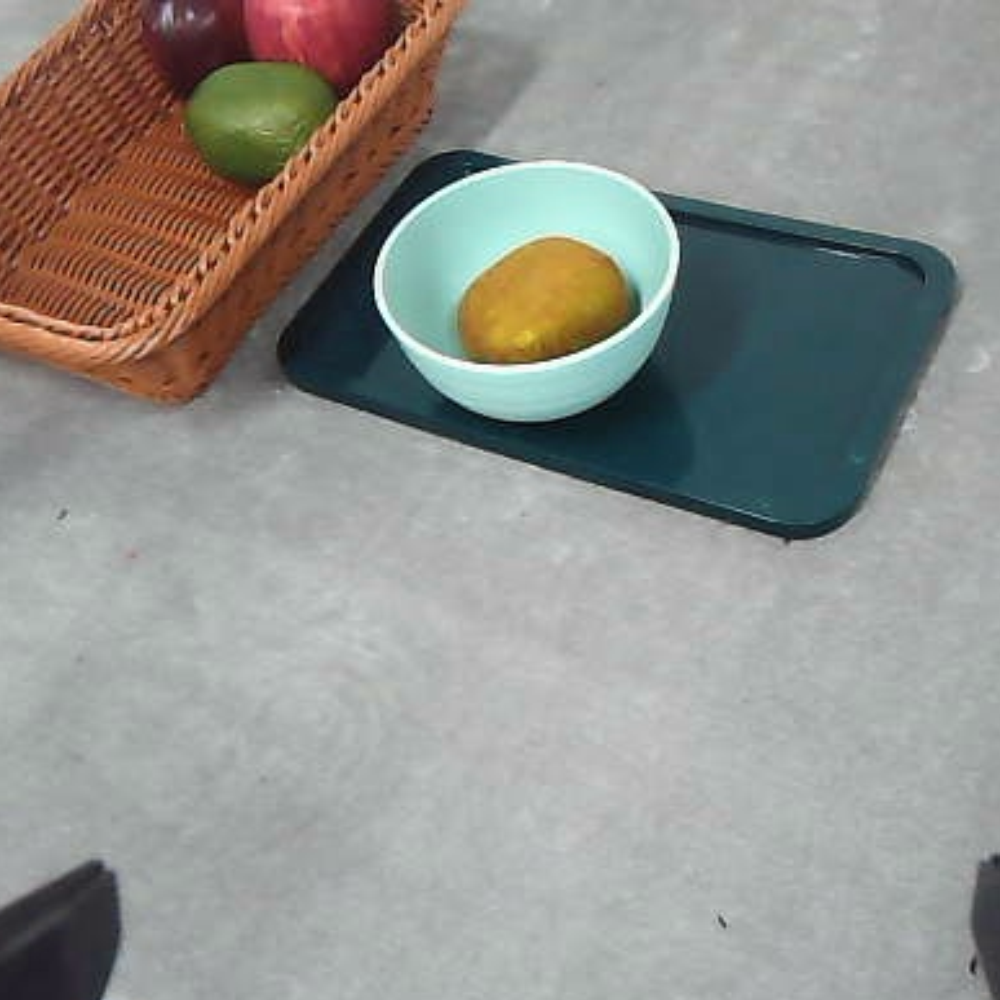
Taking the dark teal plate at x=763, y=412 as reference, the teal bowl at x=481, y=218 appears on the left side in the photo.
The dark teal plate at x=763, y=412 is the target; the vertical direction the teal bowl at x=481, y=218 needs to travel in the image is down.
